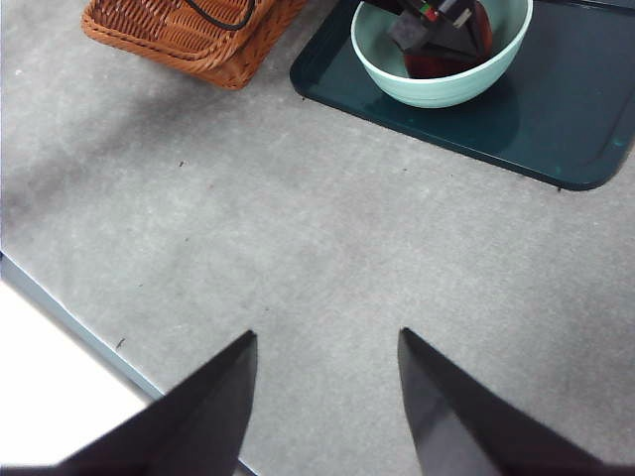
- Does the bowl near 437,94 appear on the right-hand side relative to the gripper?
- Yes.
- How much more must the gripper move forward for its fingers to be level with the bowl near 437,94?
- Still 209 millimeters.
- To aim straight at the bowl near 437,94, how far up or down in the gripper frame should the gripper travel?
- Offset is 52 millimeters up.
